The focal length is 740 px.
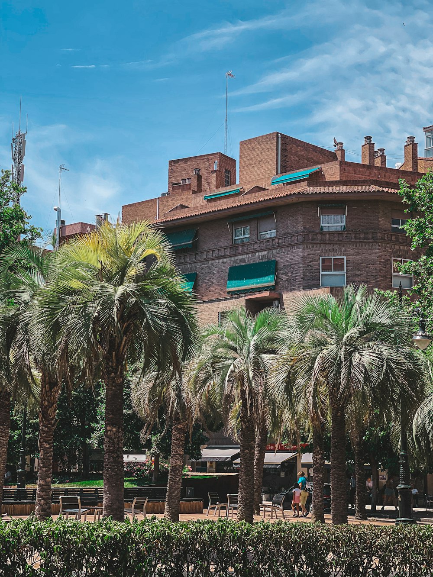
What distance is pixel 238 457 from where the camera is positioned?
147ft

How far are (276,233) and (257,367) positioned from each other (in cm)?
2675

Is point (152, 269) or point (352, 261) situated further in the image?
point (352, 261)

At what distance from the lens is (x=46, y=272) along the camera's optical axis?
65.9ft

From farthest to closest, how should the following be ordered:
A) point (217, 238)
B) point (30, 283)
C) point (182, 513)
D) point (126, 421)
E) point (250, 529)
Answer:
point (217, 238) > point (126, 421) > point (182, 513) > point (30, 283) > point (250, 529)

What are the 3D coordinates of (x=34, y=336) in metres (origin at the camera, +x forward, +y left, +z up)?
(15.55, 3.81, -1.01)

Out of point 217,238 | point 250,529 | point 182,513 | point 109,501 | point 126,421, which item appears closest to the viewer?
point 250,529

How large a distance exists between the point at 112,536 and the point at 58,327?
5586 millimetres

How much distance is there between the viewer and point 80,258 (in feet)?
49.6

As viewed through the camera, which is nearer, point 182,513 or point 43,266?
point 43,266

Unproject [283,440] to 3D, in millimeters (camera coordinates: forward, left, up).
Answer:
(39375, -3552, -8046)

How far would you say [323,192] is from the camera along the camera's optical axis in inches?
1789

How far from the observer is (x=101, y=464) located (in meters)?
57.3

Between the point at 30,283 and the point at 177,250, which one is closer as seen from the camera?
the point at 30,283

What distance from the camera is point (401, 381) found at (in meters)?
16.8

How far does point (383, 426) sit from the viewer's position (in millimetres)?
24844

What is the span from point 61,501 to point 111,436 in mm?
9331

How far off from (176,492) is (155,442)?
15.3m

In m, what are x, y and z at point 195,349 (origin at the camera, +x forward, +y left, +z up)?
(16.78, 0.48, -1.37)

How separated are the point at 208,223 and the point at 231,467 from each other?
16.4 meters

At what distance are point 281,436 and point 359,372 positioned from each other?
8.42 metres

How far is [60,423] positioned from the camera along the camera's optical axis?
156ft

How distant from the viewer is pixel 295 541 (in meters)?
11.3
